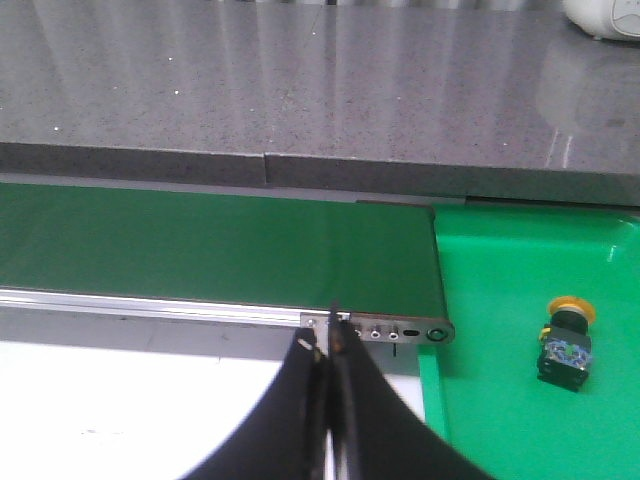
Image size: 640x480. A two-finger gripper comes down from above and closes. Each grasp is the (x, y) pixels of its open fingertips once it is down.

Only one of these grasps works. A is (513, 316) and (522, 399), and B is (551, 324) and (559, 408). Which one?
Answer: B

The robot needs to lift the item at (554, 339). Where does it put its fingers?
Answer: [[520, 349], [598, 379]]

